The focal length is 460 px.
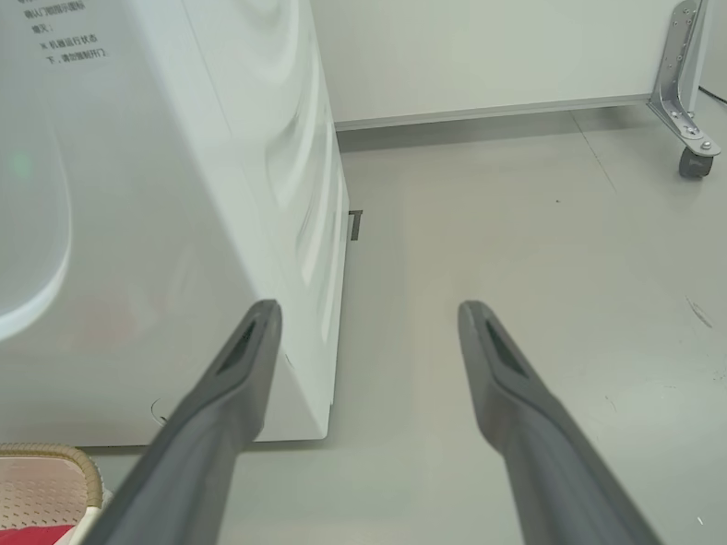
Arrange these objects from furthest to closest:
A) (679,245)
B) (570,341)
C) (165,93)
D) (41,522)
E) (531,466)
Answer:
(679,245) > (570,341) > (41,522) > (165,93) > (531,466)

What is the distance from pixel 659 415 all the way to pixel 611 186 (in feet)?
1.33

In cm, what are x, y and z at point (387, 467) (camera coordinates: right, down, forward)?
(2.4, 19.8, 45.7)

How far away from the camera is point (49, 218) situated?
26.6 cm

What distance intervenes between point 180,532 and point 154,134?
0.654 ft

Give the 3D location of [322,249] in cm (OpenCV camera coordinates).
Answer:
(-4.5, -2.5, 49.7)

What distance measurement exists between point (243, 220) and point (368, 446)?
0.30 metres

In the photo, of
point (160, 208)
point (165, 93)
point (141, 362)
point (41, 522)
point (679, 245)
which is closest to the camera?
point (165, 93)

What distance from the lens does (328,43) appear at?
29.42 inches

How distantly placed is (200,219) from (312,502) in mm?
320

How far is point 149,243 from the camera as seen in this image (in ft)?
0.86

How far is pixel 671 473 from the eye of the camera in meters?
0.42

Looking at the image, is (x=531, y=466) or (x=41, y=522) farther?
(x=41, y=522)

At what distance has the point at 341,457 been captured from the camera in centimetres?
46.9

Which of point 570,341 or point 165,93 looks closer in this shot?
point 165,93

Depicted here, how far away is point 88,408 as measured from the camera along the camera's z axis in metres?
0.41

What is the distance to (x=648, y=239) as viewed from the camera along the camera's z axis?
64.7 cm

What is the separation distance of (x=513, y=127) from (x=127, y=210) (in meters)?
0.83

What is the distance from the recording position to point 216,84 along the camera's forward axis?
0.804ft

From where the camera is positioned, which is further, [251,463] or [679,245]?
[679,245]

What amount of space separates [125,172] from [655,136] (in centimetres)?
91.0

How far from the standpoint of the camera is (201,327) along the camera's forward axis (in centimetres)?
32.0

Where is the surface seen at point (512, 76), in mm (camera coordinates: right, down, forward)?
(257, -338, 782)
